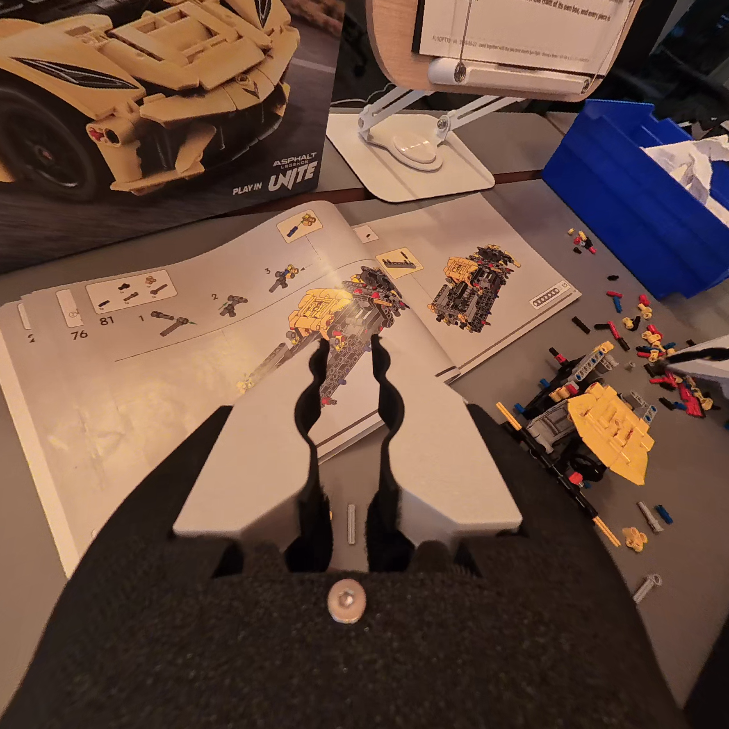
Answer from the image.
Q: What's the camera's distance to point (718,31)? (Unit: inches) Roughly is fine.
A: 169 inches
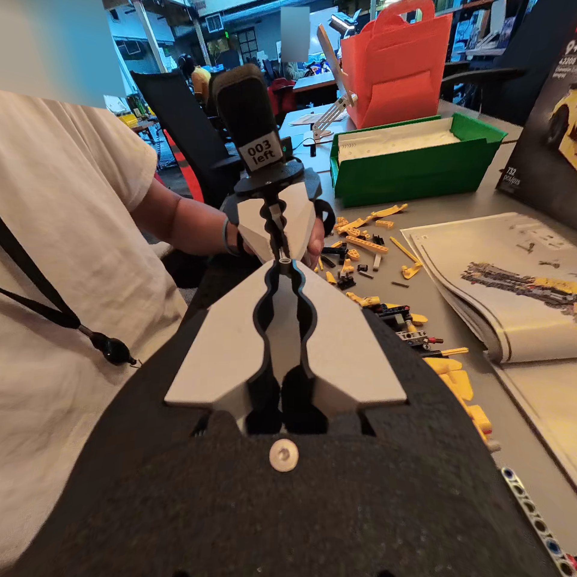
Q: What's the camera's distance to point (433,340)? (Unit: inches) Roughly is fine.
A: 10 inches
